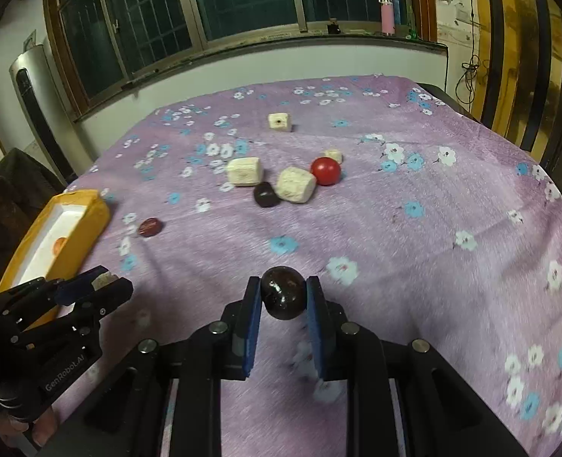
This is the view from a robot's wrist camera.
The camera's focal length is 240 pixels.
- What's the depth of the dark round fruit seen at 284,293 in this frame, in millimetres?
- 107 mm
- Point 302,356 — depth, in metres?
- 0.129 m
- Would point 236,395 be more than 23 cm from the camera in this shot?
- No
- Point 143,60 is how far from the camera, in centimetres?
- 111.6 cm
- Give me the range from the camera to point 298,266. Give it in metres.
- 0.173 m
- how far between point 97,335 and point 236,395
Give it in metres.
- 0.101 m
